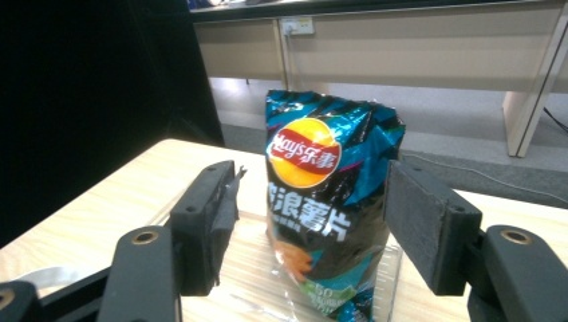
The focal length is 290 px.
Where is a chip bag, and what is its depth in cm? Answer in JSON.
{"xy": [322, 195], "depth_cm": 22.7}
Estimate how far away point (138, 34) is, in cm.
126.6
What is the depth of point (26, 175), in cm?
105.3
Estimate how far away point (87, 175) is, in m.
1.249
